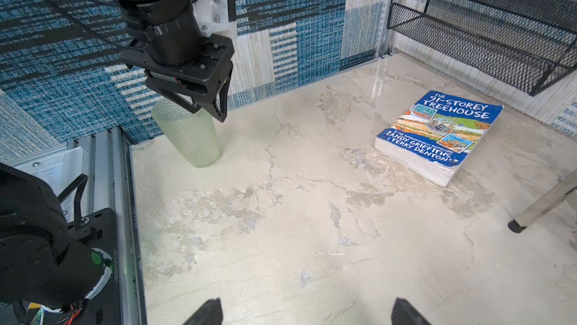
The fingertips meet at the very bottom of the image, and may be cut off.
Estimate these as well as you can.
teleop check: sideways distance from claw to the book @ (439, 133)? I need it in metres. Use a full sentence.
The off-center distance of the book @ (439, 133) from the gripper centerline is 0.229 metres right.
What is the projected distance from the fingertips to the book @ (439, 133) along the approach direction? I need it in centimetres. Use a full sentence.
Along the tool axis, the book @ (439, 133) sits beyond the tool tip by 30.5 centimetres.
